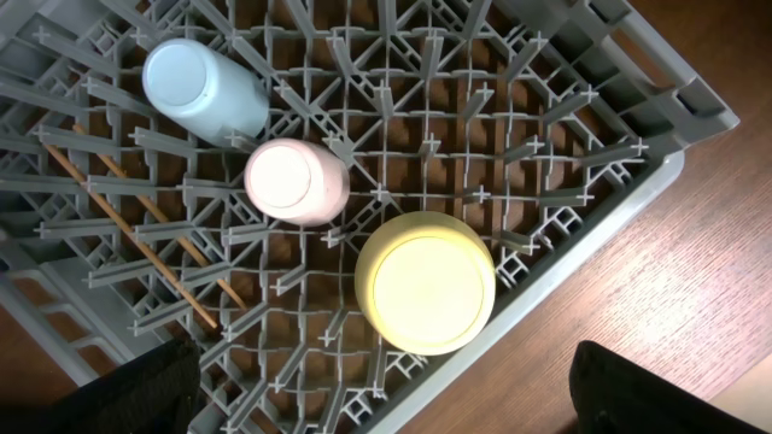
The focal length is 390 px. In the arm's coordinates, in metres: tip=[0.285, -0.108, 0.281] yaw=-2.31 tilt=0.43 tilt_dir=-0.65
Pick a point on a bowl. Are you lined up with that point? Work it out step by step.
Bowl: at (425, 281)
Where the gripper would land: (394, 261)
Gap right in the image ≈ 0.023 m
Gap up in the image ≈ -0.014 m
Image right, in the arm's axes = (cos(yaw), sin(yaw)) = (cos(-2.31), sin(-2.31)) = (-0.674, -0.739)
Image up, in the arm's axes = (-sin(yaw), cos(yaw)) = (0.739, -0.674)
Move = gap right × image right + gap up × image up = 0.023 × (-0.674, -0.739) + (-0.014) × (0.739, -0.674) = (-0.026, -0.008) m
Target = tip + move = (0.285, -0.108) + (-0.026, -0.008) = (0.259, -0.116) m
Distance to move = √((-0.026)² + (-0.008)²) = 0.027 m
Lined up (within 0.02 m)? 0.027 ≥ 0.02, so no
